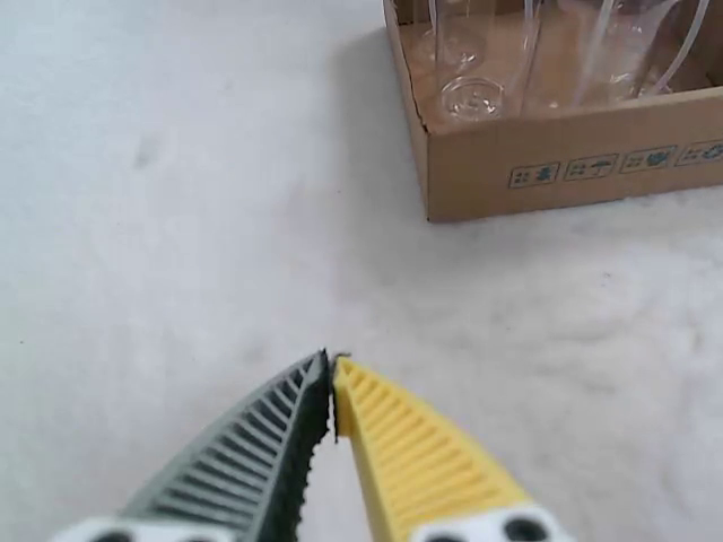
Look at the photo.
From the surface at (x=216, y=353), how far is the surface at (x=210, y=276)? Report lengths in centimetres. Digits only.
Answer:
3.7
With the surface at (x=210, y=276) as zero, what's the depth of the surface at (x=359, y=92)? Report lengths in centimetres. Digits only.
Answer:
5.4
I'm trying to figure out if the surface at (x=216, y=353) or the surface at (x=599, y=524) is closer to the camera. Which?
Answer:
surface at (x=599, y=524)
Less than 40 cm between the lens and the surface at (x=60, y=472)?
Answer:
Yes.
How far from the camera would you say the surface at (x=318, y=131) is? Report lengths in centimetres. Digits only.
Answer:
25.8
